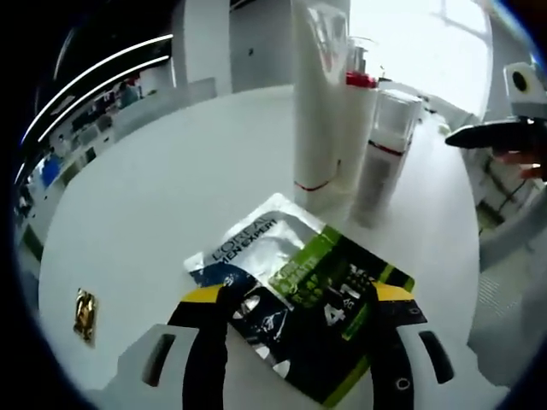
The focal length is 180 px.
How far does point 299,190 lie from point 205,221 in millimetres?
99

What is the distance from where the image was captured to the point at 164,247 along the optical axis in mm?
145

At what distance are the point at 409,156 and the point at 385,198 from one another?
0.747ft

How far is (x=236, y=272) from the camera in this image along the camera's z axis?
0.423 ft

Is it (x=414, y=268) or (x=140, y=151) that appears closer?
(x=414, y=268)

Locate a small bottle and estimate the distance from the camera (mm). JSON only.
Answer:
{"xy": [382, 145], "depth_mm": 108}

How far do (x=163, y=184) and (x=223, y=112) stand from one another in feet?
1.304

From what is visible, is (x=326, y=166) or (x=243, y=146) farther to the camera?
(x=243, y=146)

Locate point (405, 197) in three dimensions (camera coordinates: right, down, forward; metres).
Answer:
(0.146, -0.016, 0.198)

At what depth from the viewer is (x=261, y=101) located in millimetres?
599

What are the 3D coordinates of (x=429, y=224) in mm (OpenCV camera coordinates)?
(161, 16, 166)

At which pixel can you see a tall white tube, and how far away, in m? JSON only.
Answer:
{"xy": [316, 102], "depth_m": 0.102}

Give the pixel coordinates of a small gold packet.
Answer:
[84,312]

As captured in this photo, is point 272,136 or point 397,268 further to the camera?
point 272,136

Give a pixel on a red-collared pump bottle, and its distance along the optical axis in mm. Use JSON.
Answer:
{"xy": [357, 128], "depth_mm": 137}

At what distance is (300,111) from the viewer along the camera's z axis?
0.109 meters

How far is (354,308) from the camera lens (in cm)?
10.8

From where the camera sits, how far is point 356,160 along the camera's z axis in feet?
0.524

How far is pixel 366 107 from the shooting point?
127 millimetres

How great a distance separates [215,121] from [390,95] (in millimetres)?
460

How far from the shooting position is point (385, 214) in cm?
17.7

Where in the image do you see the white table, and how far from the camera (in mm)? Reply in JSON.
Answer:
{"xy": [145, 196], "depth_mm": 201}
